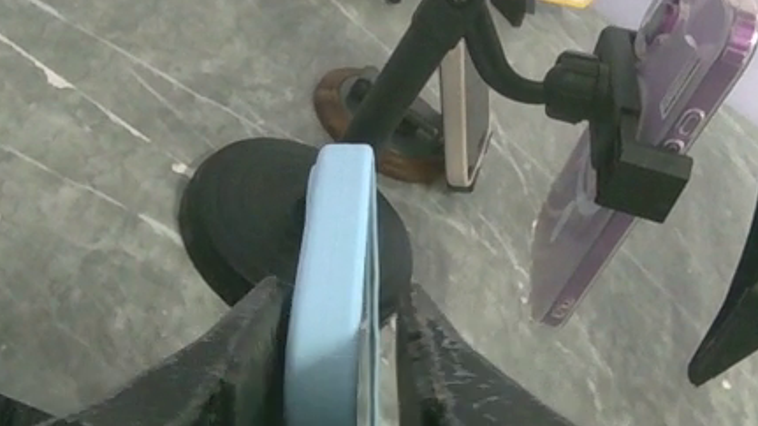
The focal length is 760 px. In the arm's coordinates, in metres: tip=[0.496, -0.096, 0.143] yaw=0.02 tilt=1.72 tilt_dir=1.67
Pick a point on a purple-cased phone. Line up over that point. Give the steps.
Purple-cased phone: pixel (702, 20)
Going straight down, the gripper lands at: (341, 294)
Offset right in the image ≈ 0.098 m
Offset up in the image ≈ 0.118 m
Image right, in the arm's axes = (cos(yaw), sin(yaw)) = (cos(0.02), sin(0.02)) = (1.000, 0.020)
Image up, in the arm's axes = (-sin(yaw), cos(yaw)) = (-0.020, 1.000)
Move = offset right × image right + offset up × image up = 0.098 × (1.000, 0.020) + 0.118 × (-0.020, 1.000) = (0.096, 0.120) m
Goal = tip + move = (0.496, -0.096) + (0.096, 0.120) = (0.592, 0.024) m
Length of the move = √(0.096² + 0.120²) = 0.154 m
Lined up before moving (within 0.02 m)? 0.154 ≥ 0.02, so no
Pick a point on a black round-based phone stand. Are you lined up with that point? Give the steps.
Black round-based phone stand: pixel (241, 205)
Going straight down, the gripper lands at: (341, 294)
Offset right in the image ≈ 0.000 m
Offset up in the image ≈ 0.151 m
Image right, in the arm's axes = (cos(yaw), sin(yaw)) = (cos(0.02), sin(0.02)) = (1.000, 0.020)
Image up, in the arm's axes = (-sin(yaw), cos(yaw)) = (-0.020, 1.000)
Move = offset right × image right + offset up × image up = 0.000 × (1.000, 0.020) + 0.151 × (-0.020, 1.000) = (-0.003, 0.151) m
Goal = tip + move = (0.496, -0.096) + (-0.003, 0.151) = (0.493, 0.055) m
Length of the move = √((-0.003)² + 0.151²) = 0.151 m
Lined up (within 0.02 m)? 0.151 ≥ 0.02, so no
